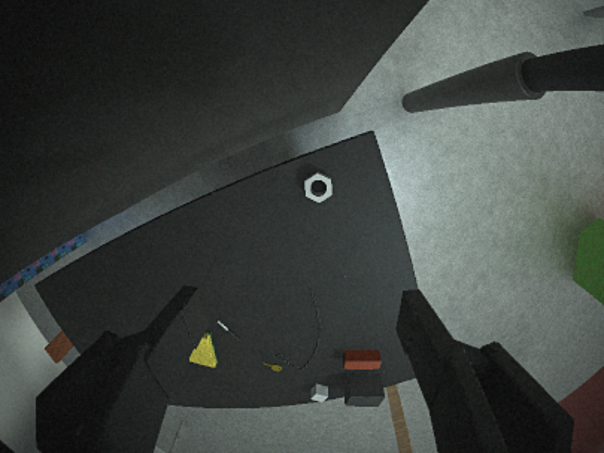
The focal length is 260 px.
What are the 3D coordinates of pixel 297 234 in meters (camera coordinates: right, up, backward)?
(-0.007, -0.013, -0.424)

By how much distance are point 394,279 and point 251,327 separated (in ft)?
0.999

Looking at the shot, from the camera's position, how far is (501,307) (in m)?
1.293

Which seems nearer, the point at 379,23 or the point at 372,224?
the point at 379,23

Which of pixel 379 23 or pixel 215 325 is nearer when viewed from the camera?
pixel 379 23

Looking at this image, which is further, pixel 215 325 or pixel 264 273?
pixel 215 325

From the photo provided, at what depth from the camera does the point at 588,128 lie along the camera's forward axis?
79.5 cm

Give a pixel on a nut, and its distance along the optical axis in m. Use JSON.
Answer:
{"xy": [318, 195], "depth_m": 0.380}

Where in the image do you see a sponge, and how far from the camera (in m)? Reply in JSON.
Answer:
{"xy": [205, 352], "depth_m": 0.530}

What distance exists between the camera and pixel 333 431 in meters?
1.951

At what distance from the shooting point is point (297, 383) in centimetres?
57.8

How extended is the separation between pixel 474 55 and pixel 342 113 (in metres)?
0.717

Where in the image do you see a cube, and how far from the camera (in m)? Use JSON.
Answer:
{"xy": [319, 392], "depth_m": 0.550}

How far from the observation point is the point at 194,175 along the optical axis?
114.7 cm

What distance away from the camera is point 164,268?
482 millimetres

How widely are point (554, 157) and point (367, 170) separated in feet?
4.713

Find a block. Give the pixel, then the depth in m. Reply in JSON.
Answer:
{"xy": [361, 359], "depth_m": 0.488}

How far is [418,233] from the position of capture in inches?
45.34

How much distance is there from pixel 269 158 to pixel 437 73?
842 mm

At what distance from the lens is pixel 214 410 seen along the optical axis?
77.66 inches

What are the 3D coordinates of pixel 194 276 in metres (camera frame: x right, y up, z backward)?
(-0.213, -0.100, -0.478)
